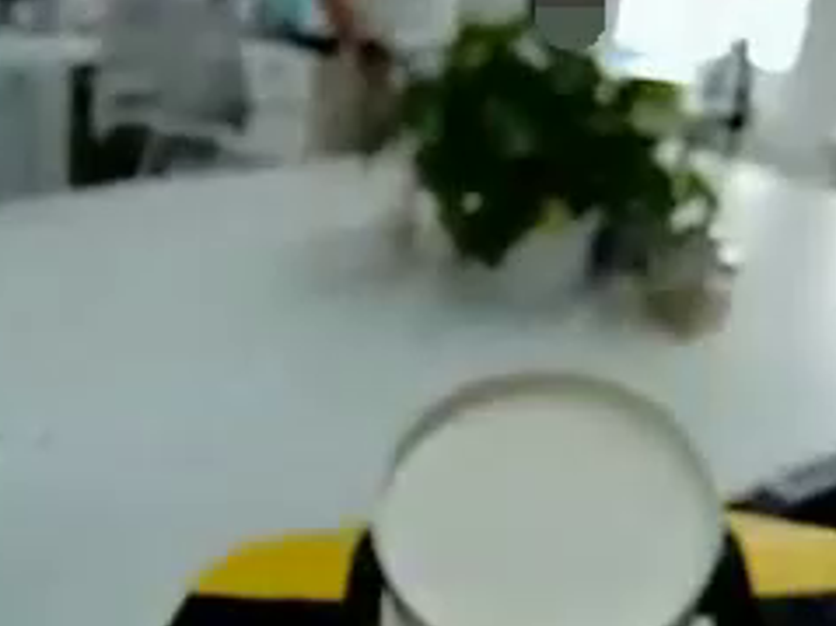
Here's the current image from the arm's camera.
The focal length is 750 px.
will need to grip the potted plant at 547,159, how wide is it 244 mm
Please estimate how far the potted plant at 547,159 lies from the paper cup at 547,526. 676 mm
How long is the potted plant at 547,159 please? 363 mm
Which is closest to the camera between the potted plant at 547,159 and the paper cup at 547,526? the paper cup
